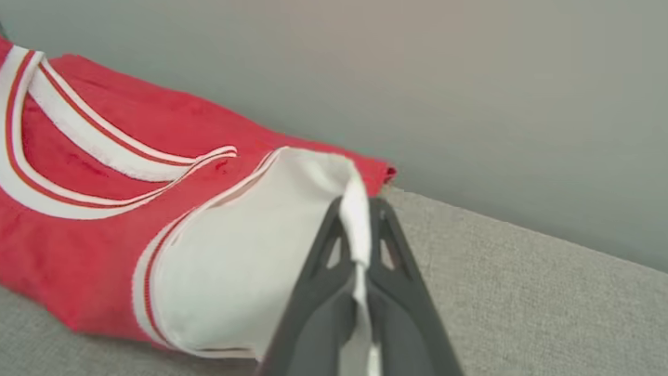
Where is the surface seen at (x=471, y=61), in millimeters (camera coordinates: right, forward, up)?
(121, 395, 111)

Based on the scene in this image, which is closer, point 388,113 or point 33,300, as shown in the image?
point 33,300

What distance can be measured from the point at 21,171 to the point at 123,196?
6.2cm

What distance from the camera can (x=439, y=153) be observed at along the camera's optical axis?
1.575 feet

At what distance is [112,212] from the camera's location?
0.786 ft

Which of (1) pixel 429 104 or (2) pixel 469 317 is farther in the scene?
(1) pixel 429 104

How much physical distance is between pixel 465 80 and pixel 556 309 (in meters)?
0.229

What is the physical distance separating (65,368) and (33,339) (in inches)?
0.88

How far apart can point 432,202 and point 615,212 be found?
9.41 inches

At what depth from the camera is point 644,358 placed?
0.234 meters

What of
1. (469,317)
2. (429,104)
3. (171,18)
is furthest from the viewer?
(171,18)

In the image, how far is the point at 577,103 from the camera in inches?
14.94

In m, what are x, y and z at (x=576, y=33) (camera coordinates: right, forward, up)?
(0.187, 0.341, 0.119)

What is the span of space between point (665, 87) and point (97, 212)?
0.402 m

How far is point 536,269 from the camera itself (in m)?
0.274

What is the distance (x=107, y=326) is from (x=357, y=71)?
1.097 feet

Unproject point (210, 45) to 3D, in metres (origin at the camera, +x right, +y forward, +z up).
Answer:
(-0.143, 0.522, 0.164)

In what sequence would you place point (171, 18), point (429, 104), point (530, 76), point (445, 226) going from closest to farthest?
1. point (445, 226)
2. point (530, 76)
3. point (429, 104)
4. point (171, 18)

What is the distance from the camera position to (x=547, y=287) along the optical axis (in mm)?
264

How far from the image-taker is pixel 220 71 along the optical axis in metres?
0.543

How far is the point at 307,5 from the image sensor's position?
0.428 meters

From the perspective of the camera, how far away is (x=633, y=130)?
37.4 centimetres

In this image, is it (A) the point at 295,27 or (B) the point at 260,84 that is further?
(B) the point at 260,84
